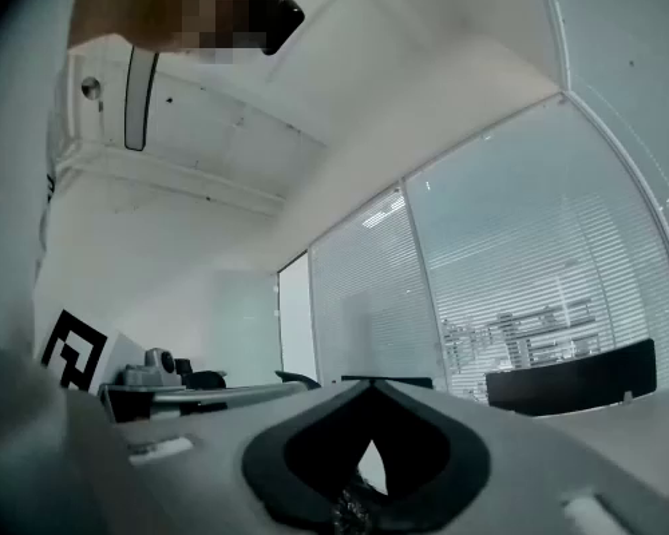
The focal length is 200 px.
**Report the depth value at point 241,284. Tell me briefly.**
In camera coordinates, point 241,284 has a depth of 8.8 feet.

**Determine whether point 371,96 is positioned farther from the camera than point 503,340. (Y/N)**
Y

**what's the real distance point 371,96 to point 208,201
Tell me briefly.**
The direct distance between point 371,96 and point 208,201 works out to 8.4 feet.

